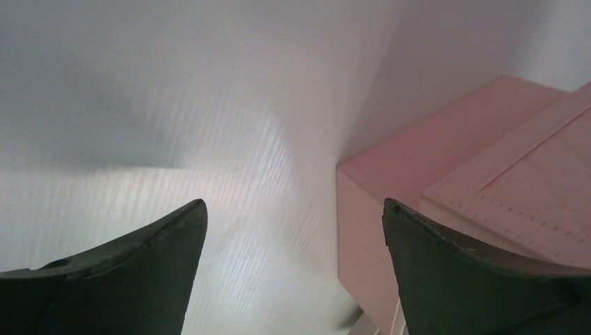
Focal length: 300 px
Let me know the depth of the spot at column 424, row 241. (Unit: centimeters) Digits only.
10

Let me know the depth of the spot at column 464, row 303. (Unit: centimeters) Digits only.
8

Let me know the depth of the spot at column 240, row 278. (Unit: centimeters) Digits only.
24

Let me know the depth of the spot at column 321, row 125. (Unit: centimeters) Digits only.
20

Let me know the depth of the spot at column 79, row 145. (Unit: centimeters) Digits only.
12

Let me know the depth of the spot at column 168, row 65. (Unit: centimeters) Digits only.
13

